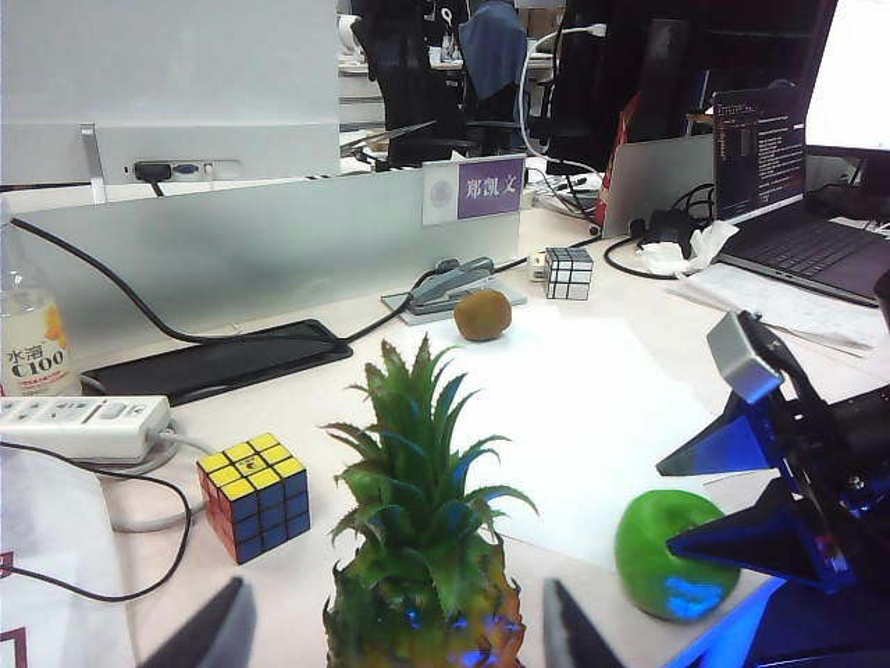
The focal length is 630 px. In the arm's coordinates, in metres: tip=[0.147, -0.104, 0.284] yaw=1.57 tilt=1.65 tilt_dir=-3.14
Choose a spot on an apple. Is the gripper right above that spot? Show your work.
Apple: at (675, 587)
Spot straight below the gripper: below the image
Offset right in the image ≈ 0.139 m
Offset up in the image ≈ 0.227 m
Image right, in the arm's axes = (cos(yaw), sin(yaw)) = (cos(1.57), sin(1.57)) = (0.001, 1.000)
Image up, in the arm's axes = (-sin(yaw), cos(yaw)) = (-1.000, 0.001)
Move = offset right × image right + offset up × image up = 0.139 × (0.001, 1.000) + 0.227 × (-1.000, 0.001) = (-0.227, 0.139) m
Target = tip + move = (0.147, -0.104) + (-0.227, 0.139) = (-0.080, 0.035) m
Distance to move = √((-0.227)² + 0.139²) = 0.266 m
Lined up (within 0.02 m)? 0.266 ≥ 0.02, so no
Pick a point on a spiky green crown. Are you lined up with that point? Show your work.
Spiky green crown: at (419, 518)
Spot straight below the gripper: below the image
Offset right in the image ≈ -0.011 m
Offset up in the image ≈ 0.150 m
Image right, in the arm's axes = (cos(yaw), sin(yaw)) = (cos(1.57), sin(1.57)) = (0.001, 1.000)
Image up, in the arm's axes = (-sin(yaw), cos(yaw)) = (-1.000, 0.001)
Move = offset right × image right + offset up × image up = -0.011 × (0.001, 1.000) + 0.150 × (-1.000, 0.001) = (-0.150, -0.011) m
Target = tip + move = (0.147, -0.104) + (-0.150, -0.011) = (-0.003, -0.115) m
Distance to move = √((-0.150)² + (-0.011)²) = 0.150 m
Lined up (within 0.02 m)? 0.150 ≥ 0.02, so no
